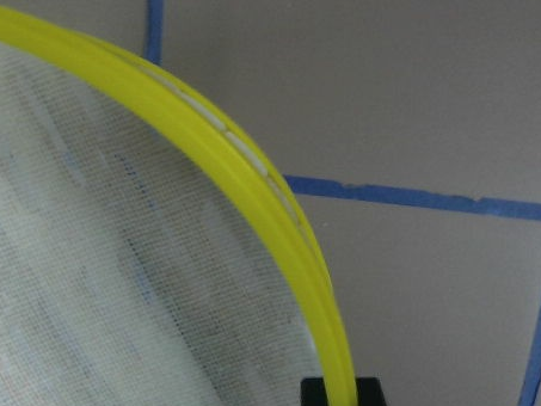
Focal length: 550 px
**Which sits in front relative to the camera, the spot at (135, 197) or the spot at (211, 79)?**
spot at (135, 197)

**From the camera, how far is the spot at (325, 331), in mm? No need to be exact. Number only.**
125

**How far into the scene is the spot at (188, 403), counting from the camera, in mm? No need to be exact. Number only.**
173

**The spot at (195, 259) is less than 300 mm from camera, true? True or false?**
true

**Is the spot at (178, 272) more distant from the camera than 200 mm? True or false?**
false

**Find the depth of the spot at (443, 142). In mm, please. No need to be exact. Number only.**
294

